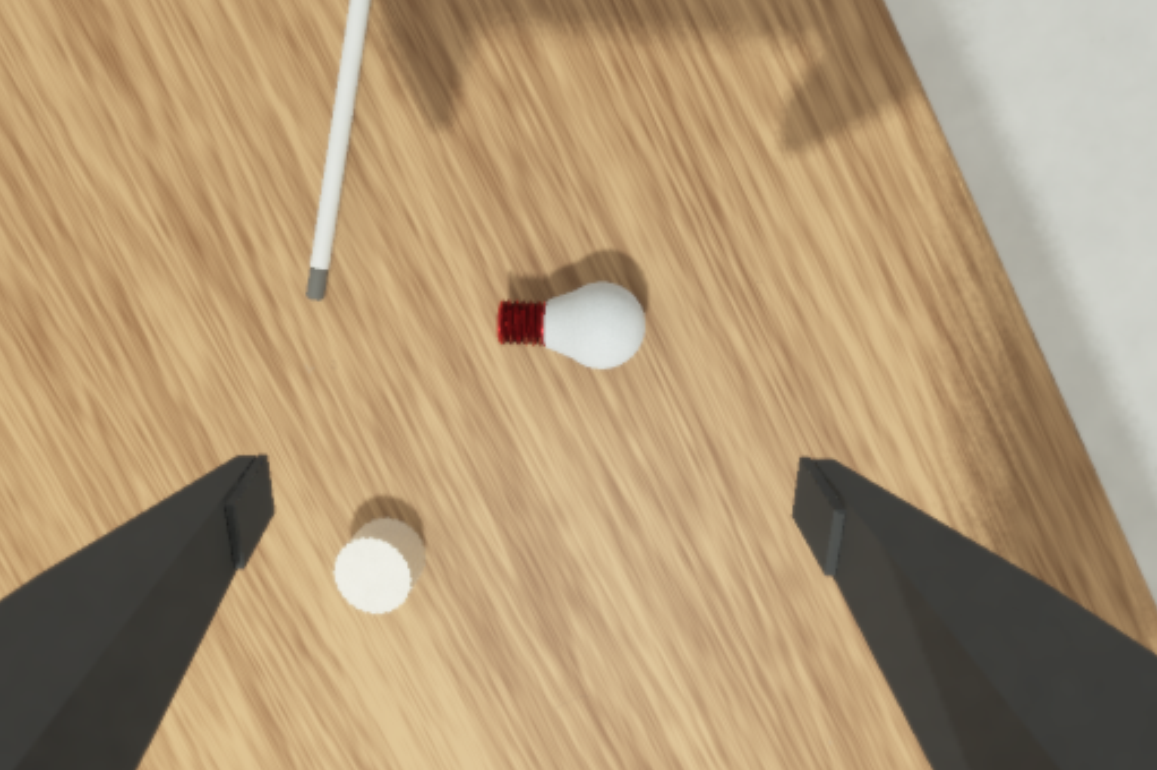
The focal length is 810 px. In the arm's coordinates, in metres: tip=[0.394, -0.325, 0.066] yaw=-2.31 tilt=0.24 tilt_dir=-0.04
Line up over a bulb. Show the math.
Bulb: at (578, 324)
Where the gripper would land: (583, 364)
Offset right in the image ≈ -0.002 m
Offset up in the image ≈ 0.016 m
Image right, in the arm's axes = (cos(yaw), sin(yaw)) = (cos(-2.31), sin(-2.31)) = (-0.674, -0.739)
Image up, in the arm's axes = (-sin(yaw), cos(yaw)) = (0.739, -0.674)
Move = offset right × image right + offset up × image up = -0.002 × (-0.674, -0.739) + 0.016 × (0.739, -0.674) = (0.013, -0.009) m
New position = tip + move = (0.394, -0.325) + (0.013, -0.009) = (0.407, -0.334) m
Length of the move = √(0.013² + (-0.009)²) = 0.016 m
Already lined up (within 0.02 m)? 0.016 < 0.02, so yes
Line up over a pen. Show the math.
Pen: at (340, 130)
Where the gripper would land: (583, 364)
Offset right in the image ≈ -0.093 m
Offset up in the image ≈ 0.083 m
Image right, in the arm's axes = (cos(yaw), sin(yaw)) = (cos(-2.31), sin(-2.31)) = (-0.674, -0.739)
Image up, in the arm's axes = (-sin(yaw), cos(yaw)) = (0.739, -0.674)
Move = offset right × image right + offset up × image up = -0.093 × (-0.674, -0.739) + 0.083 × (0.739, -0.674) = (0.124, 0.013) m
New position = tip + move = (0.394, -0.325) + (0.124, 0.013) = (0.518, -0.312) m
Length of the move = √(0.124² + 0.013²) = 0.125 m
Already lined up (within 0.02 m)? 0.125 ≥ 0.02, so no
